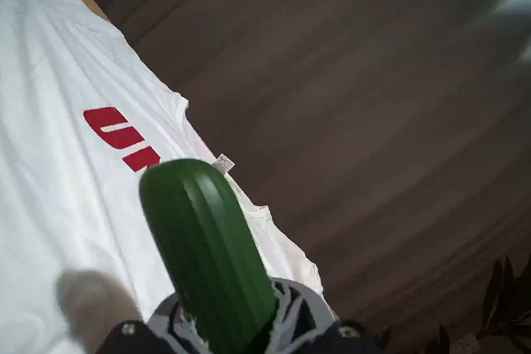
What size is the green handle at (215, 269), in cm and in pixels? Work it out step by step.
True size ≈ 6.7 cm
Opposite edges: (171, 161), (248, 347)
Size in the image = √((248 − 171)² + (347 − 161)²) = 201 px
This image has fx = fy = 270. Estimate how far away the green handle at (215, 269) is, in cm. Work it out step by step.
Depth = focal length × true size ÷ size in the image = 270 × 6.7 ÷ 201 = 9.0 cm
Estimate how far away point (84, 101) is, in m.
0.190
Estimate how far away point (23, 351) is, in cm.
7.1
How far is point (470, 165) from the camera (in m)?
0.945
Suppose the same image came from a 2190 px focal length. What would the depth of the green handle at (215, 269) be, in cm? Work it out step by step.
Depth = focal length × true size ÷ size in the image = 2190 × 6.7 ÷ 201 = 73.0 cm
